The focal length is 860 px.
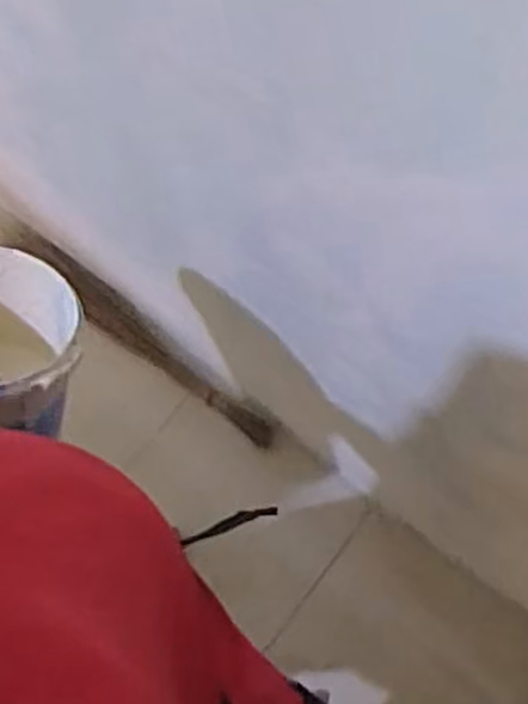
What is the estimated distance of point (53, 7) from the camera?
2.819 ft

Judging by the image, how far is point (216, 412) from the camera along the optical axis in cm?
152.5

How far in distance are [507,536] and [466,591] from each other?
921mm

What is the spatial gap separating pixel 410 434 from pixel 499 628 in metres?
1.057

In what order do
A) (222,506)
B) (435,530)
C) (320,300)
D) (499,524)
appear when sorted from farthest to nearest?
(222,506) > (435,530) > (499,524) > (320,300)

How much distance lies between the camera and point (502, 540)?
112.3cm

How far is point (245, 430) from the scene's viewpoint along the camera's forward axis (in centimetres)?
151.2

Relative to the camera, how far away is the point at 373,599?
2031 mm

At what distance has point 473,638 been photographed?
6.382ft

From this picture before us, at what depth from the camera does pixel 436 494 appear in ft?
3.856

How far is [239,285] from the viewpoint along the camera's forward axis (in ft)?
3.548

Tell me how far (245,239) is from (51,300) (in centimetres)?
21.7

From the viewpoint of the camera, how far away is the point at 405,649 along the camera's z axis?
6.627ft

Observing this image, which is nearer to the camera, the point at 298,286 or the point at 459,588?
the point at 298,286

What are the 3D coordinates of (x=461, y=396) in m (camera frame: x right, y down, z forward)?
(0.206, 0.046, 0.887)

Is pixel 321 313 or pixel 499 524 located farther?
pixel 499 524

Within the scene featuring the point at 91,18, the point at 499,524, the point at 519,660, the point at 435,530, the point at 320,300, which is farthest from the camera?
the point at 519,660

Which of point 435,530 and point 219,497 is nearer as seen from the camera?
point 435,530

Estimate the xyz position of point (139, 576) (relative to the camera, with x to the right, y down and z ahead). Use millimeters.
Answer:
(-66, 119, 455)

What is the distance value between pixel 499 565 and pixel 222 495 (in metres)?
0.539

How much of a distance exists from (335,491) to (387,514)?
0.101 metres

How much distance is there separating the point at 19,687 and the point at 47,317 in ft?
2.294

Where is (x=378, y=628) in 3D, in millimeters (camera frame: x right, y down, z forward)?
(278, 672, 2051)
